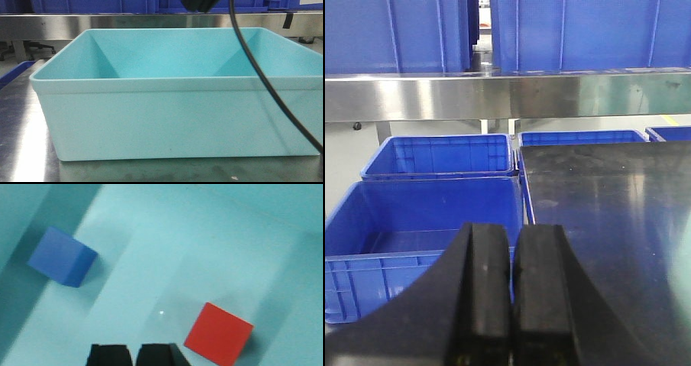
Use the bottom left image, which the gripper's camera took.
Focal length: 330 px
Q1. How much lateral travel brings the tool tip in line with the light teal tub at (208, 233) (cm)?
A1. 6.7cm to the right

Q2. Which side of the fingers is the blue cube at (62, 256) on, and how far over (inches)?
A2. 2.2in to the left

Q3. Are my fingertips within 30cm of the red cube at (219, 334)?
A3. yes

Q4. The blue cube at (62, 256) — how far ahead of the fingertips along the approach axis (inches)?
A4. 6.3in

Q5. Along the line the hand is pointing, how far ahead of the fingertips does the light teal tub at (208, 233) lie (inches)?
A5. 7.0in

